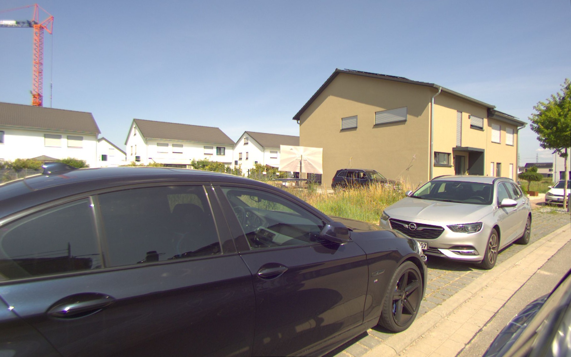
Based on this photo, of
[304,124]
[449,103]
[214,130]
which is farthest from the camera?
[214,130]

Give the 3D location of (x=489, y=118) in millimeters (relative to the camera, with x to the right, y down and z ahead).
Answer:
(15163, -4002, 21593)

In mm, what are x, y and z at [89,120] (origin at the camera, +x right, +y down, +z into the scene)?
(-25983, -7186, 39949)

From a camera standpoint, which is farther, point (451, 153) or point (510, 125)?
point (510, 125)

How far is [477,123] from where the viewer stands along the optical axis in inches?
809

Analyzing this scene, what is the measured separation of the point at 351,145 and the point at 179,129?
112 feet

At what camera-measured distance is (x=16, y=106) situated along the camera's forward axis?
36668 mm

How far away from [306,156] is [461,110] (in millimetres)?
10533

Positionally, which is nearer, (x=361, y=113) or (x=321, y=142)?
(x=361, y=113)

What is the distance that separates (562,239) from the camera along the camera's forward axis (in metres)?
7.22

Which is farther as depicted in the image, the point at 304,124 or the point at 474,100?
the point at 304,124

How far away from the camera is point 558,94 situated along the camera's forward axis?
1426cm

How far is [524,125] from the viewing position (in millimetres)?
25458

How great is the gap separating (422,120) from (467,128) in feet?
16.0

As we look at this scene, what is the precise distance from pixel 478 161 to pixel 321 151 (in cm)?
1044

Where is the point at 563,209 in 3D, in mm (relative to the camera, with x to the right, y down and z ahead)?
(12831, 1498, 13428)

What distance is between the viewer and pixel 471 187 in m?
8.10

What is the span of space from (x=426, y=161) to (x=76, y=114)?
43769 millimetres

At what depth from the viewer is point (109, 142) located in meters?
60.2

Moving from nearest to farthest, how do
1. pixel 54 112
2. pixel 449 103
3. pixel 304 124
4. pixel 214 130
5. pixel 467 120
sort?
1. pixel 449 103
2. pixel 467 120
3. pixel 304 124
4. pixel 54 112
5. pixel 214 130

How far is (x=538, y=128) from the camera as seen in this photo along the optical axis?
1482 cm

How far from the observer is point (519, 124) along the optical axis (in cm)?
2559

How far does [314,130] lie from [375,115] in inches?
236
